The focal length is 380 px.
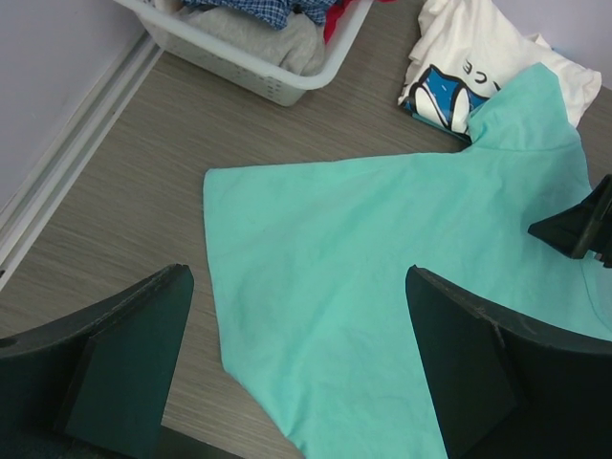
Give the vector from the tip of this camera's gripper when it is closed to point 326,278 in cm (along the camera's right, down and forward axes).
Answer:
(2.6, 3.7, 28.8)

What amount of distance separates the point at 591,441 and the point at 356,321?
0.378 m

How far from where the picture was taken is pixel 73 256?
1.289ft

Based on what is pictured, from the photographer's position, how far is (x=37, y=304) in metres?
0.375

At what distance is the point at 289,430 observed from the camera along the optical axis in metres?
0.388

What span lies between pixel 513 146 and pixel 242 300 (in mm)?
406

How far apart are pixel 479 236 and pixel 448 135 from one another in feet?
0.491

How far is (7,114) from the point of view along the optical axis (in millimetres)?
378

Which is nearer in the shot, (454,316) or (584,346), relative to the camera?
(584,346)

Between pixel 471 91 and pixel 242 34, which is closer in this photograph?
pixel 242 34

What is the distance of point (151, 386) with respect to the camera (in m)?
0.110

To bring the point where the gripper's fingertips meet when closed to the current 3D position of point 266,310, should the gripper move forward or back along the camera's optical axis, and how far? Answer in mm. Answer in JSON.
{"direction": "forward", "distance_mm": 267}

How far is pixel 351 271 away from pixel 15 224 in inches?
14.52

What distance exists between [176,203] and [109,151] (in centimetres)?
9.9

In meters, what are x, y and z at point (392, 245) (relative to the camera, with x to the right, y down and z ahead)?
(0.106, 0.017, 0.464)

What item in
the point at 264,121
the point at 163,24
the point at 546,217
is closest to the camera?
the point at 163,24

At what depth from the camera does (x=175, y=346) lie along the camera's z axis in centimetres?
13.1

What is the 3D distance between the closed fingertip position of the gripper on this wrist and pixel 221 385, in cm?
29.1

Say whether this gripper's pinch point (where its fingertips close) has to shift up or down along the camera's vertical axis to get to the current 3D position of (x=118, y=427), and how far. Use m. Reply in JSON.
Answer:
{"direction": "down", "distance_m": 0.030}

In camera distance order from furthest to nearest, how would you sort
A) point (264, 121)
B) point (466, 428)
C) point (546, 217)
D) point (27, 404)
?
point (546, 217) > point (264, 121) > point (466, 428) > point (27, 404)

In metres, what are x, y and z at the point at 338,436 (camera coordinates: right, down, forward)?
(0.033, 0.218, 0.396)

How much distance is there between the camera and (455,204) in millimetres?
498

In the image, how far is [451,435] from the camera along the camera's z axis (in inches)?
4.16

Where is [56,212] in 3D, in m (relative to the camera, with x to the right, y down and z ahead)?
(-0.270, -0.020, 0.401)

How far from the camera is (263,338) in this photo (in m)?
0.407

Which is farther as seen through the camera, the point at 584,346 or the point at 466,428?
the point at 466,428

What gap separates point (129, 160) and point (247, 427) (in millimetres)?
322
